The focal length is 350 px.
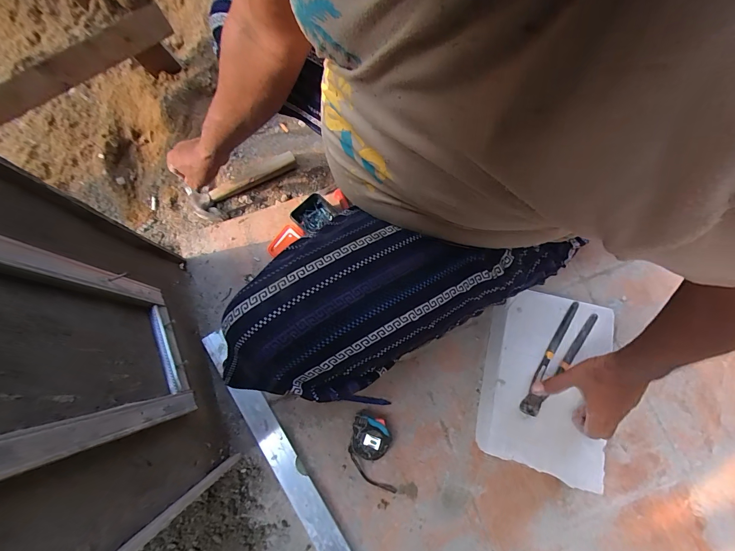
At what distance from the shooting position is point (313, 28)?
0.275 meters

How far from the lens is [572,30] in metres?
0.138

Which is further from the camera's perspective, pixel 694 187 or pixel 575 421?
pixel 575 421

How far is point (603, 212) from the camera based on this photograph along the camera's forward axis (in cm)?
17.3

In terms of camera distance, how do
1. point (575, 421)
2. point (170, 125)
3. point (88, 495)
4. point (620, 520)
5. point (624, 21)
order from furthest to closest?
point (170, 125)
point (620, 520)
point (575, 421)
point (88, 495)
point (624, 21)

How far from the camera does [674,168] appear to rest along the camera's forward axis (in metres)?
0.136

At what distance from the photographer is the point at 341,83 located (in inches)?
12.74

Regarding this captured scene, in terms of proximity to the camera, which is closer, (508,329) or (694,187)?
(694,187)

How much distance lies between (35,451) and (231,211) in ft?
1.899

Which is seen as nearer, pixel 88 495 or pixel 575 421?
pixel 88 495

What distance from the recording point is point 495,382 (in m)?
0.621

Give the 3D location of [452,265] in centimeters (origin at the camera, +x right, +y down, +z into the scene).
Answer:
(9.2, -1.1, 37.4)

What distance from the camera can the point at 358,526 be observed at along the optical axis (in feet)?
2.021

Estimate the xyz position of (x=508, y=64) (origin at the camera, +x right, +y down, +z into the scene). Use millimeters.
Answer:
(66, -99, 164)

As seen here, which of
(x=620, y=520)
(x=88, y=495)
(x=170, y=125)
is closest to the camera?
(x=88, y=495)

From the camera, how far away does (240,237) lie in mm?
749

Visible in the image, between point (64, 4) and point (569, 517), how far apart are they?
1372mm

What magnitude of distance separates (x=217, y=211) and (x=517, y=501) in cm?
83.2

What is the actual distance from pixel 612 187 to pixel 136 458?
1.660ft

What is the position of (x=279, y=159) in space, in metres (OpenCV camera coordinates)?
(-0.201, -0.267, 0.797)

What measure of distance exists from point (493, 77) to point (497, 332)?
1.839 feet

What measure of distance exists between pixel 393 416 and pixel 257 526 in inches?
11.82

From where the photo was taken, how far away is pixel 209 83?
0.745m
